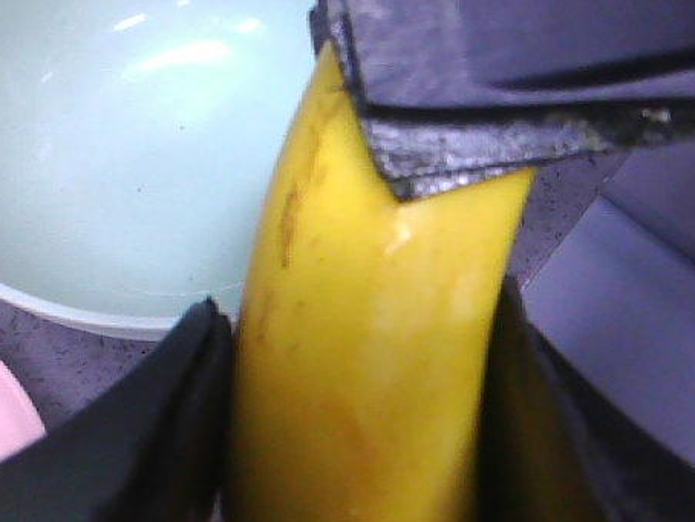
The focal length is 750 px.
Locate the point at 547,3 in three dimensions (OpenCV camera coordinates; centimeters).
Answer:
(2.2, -2.8, 8.0)

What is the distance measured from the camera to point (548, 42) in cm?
8.1

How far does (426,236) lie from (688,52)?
0.126ft

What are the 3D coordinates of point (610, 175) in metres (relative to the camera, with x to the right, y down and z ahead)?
(0.129, -0.042, 0.365)

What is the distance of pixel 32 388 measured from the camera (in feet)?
0.931

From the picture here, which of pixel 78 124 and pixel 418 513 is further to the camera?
pixel 78 124

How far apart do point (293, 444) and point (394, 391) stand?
16 millimetres

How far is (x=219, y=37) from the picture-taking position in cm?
33.7

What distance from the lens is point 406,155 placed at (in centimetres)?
9.2

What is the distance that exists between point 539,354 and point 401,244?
2.4 centimetres

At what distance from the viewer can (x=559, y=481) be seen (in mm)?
86

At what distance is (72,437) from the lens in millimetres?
82

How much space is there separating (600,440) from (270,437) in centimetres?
4.5

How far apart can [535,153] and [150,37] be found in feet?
0.924

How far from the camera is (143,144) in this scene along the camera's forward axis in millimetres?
322

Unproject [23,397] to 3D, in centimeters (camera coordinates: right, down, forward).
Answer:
(-10.7, 4.4, 25.8)

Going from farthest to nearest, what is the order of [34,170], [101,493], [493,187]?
[34,170], [493,187], [101,493]

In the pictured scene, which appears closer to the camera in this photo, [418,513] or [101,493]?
[101,493]

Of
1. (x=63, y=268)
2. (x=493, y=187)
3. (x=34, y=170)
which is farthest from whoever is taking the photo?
(x=34, y=170)

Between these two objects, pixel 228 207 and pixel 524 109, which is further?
pixel 228 207

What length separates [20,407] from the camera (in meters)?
0.257

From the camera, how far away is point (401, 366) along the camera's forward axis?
101 millimetres
